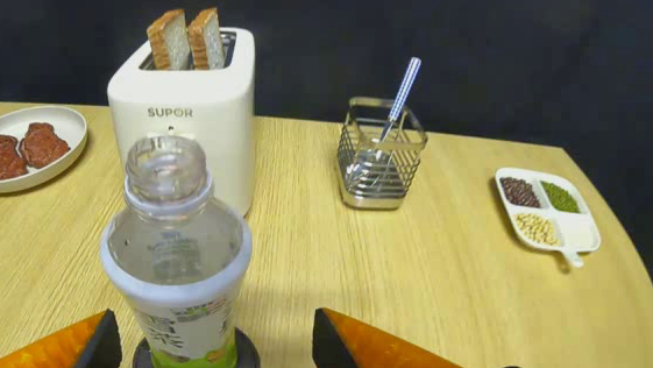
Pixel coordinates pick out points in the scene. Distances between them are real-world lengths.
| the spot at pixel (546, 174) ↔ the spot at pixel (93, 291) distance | 57cm. |
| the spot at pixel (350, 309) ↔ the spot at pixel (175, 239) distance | 22cm. |
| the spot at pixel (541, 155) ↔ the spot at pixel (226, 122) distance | 54cm. |
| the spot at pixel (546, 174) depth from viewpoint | 48cm. |
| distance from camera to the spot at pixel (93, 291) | 26cm. |
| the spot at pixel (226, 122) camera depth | 28cm. |
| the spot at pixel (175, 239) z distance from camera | 12cm. |
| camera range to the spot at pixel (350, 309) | 30cm. |
